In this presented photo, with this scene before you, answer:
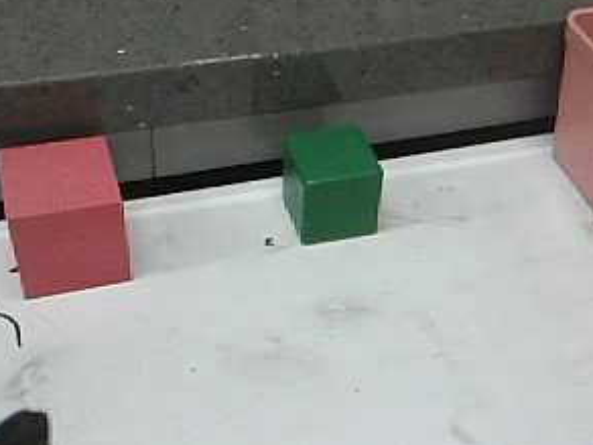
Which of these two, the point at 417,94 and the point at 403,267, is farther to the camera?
the point at 417,94

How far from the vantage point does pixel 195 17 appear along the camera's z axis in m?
0.609

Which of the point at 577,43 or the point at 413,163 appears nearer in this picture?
the point at 577,43

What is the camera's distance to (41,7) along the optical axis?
0.611 meters

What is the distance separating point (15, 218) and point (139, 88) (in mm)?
106

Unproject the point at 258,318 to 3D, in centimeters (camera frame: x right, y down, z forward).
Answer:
(-2.1, 5.3, 55.4)

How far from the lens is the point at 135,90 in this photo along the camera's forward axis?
57.4cm

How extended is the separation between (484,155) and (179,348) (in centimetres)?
25.7

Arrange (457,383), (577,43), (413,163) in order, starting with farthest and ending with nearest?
(413,163), (577,43), (457,383)

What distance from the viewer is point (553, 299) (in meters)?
0.569

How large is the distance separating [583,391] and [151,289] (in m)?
0.245

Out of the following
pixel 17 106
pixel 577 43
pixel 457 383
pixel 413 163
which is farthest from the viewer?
pixel 413 163

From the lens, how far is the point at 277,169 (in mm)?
652

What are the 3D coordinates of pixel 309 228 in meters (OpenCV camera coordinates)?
(0.008, 0.004, 0.590)

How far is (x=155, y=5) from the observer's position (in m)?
0.617

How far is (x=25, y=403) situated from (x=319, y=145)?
0.723ft

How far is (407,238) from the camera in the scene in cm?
60.5

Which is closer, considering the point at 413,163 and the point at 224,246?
the point at 224,246

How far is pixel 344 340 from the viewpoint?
0.542 m

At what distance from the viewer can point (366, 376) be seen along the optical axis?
1.716 feet

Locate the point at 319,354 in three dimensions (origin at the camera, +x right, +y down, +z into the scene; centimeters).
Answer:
(1.3, 7.1, 53.5)

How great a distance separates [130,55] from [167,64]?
0.071 feet

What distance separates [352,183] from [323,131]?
0.046m
